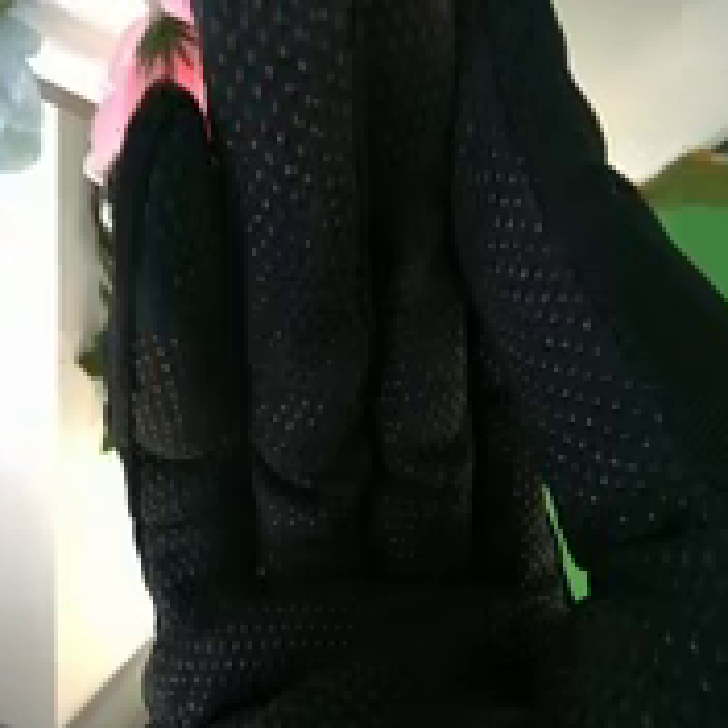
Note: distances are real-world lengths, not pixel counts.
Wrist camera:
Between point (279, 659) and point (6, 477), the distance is 3.347 meters.
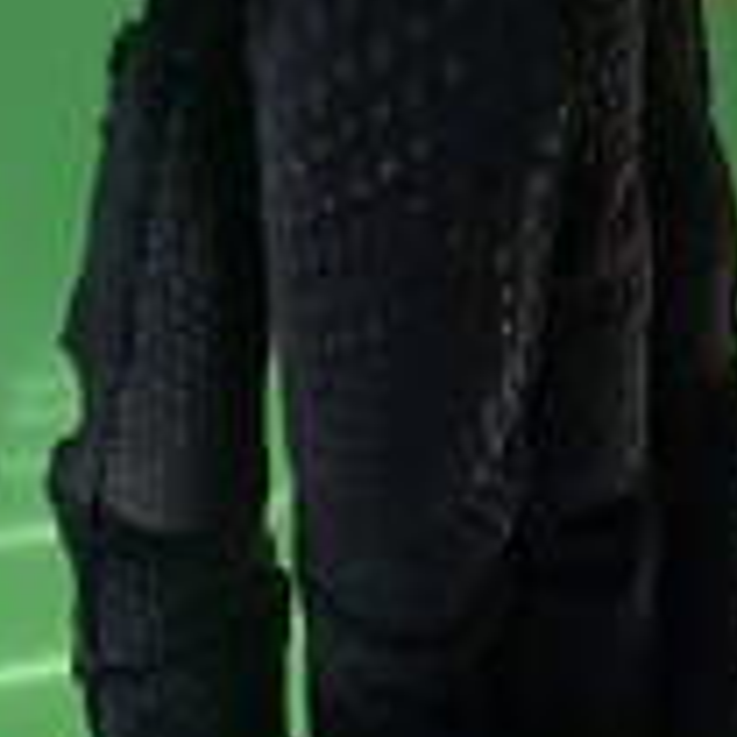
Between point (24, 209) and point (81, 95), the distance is 0.118 meters.
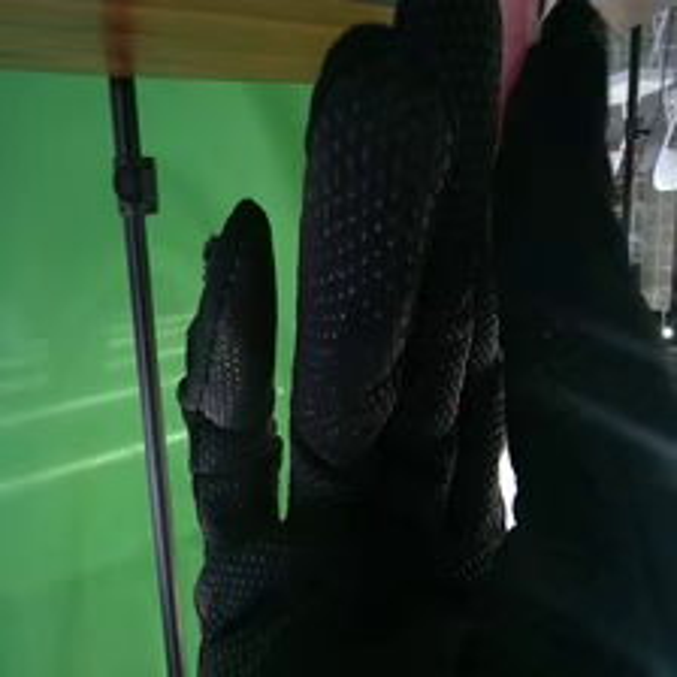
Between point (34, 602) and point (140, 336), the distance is 1.135 meters.
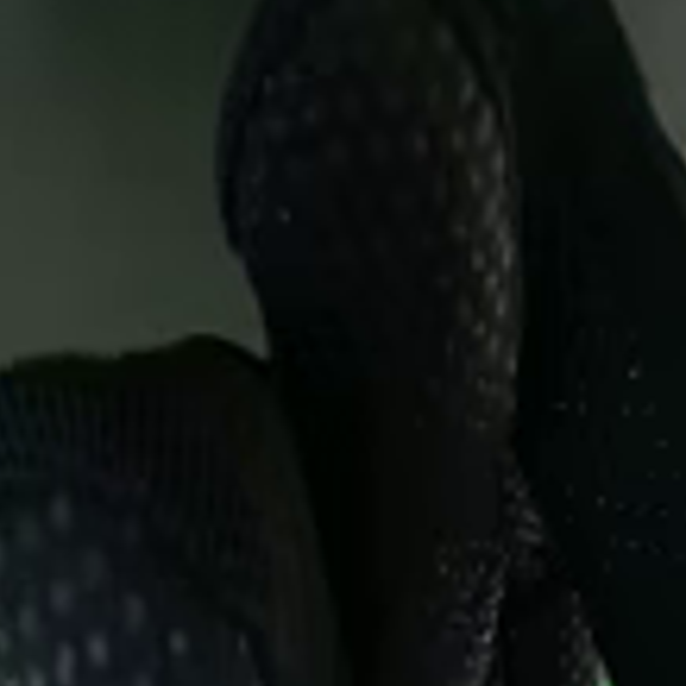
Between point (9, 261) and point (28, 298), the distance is 0.014 meters.
